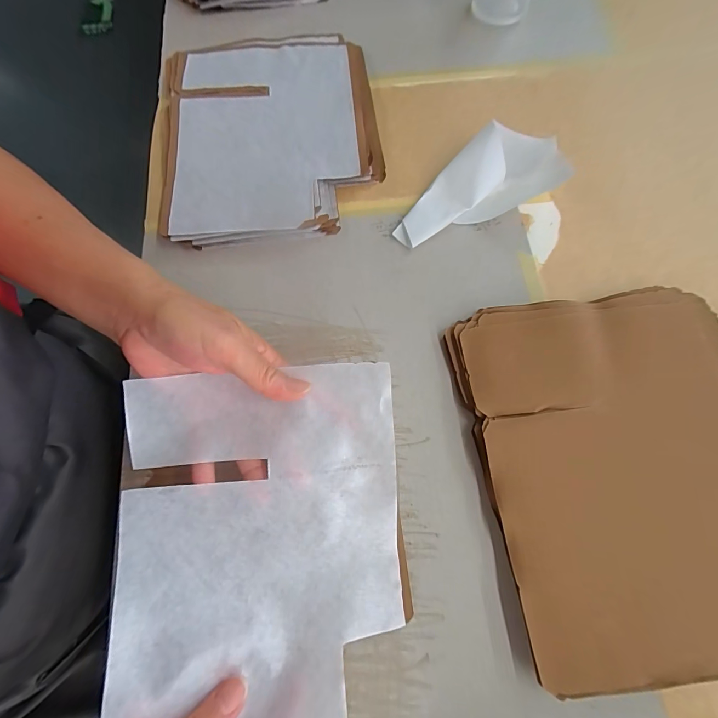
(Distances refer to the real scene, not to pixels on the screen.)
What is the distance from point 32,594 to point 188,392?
0.587 ft

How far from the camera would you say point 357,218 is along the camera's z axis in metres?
0.35

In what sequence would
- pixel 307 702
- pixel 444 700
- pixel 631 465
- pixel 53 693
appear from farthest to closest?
1. pixel 53 693
2. pixel 631 465
3. pixel 444 700
4. pixel 307 702

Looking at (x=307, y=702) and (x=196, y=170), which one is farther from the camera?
(x=196, y=170)

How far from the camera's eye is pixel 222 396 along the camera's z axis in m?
0.25

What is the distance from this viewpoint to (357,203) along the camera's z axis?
35.8 cm

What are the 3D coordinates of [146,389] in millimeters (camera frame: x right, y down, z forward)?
(-142, 20, 240)

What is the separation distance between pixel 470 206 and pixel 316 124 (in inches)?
7.04

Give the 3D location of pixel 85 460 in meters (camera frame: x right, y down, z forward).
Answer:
(-0.215, 0.079, 0.282)

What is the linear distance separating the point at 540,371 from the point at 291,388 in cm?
19.3

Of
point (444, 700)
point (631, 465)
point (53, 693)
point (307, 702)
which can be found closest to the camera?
point (307, 702)

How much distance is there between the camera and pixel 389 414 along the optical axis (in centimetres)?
24.7

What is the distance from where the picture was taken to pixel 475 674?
0.24m

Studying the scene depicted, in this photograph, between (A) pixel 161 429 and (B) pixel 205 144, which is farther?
(B) pixel 205 144

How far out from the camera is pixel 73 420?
278mm

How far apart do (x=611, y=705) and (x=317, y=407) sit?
27.4 cm

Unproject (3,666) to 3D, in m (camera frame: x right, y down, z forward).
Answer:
(-0.239, 0.206, 0.241)

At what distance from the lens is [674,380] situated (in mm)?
274

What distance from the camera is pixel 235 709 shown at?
20.4 cm

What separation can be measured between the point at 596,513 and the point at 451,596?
0.390ft

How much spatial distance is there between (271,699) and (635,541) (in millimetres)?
259

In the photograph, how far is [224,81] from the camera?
37.8cm

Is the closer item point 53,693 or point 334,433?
point 334,433
